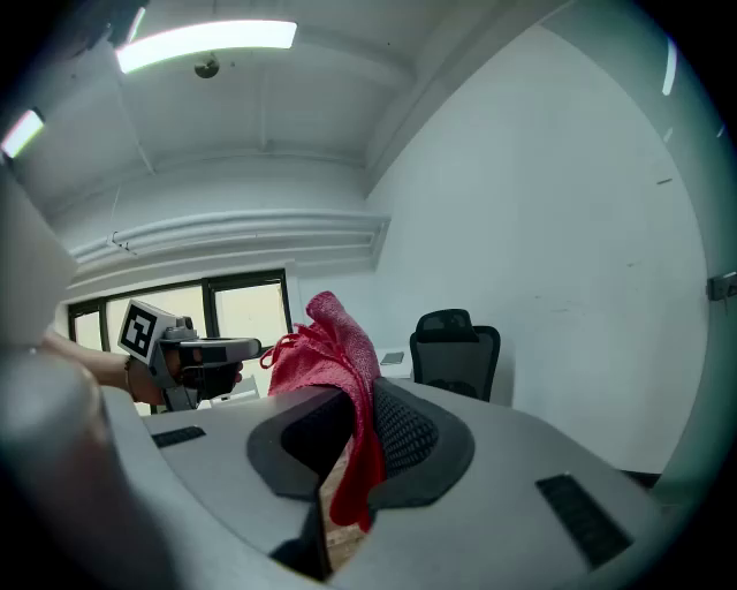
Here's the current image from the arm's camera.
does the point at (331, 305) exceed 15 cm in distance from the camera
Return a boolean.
False
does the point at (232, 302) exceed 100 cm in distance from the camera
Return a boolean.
True
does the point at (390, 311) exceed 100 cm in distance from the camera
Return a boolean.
True
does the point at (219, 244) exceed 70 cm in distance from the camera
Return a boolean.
True
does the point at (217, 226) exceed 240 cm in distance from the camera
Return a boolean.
False
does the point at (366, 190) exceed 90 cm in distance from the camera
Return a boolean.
True
